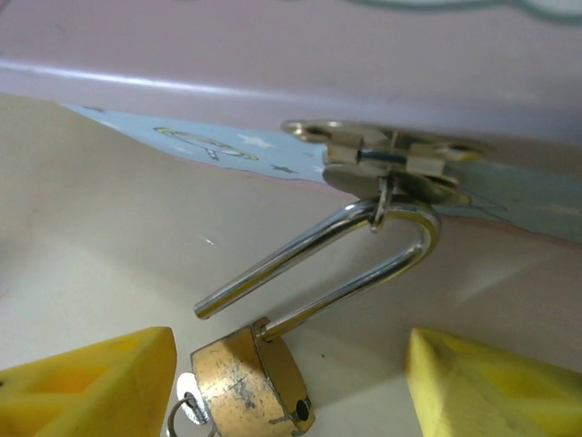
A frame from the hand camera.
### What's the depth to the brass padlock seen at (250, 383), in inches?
I'd estimate 3.6 in.

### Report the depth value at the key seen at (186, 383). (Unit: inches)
I'd say 4.5 in.

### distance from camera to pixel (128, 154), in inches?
The depth is 5.3 in.

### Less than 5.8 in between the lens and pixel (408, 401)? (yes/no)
Yes.

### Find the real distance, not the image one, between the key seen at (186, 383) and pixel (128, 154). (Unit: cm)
About 8.4 cm apart.

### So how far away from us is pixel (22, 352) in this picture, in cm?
Close to 14.0 cm.

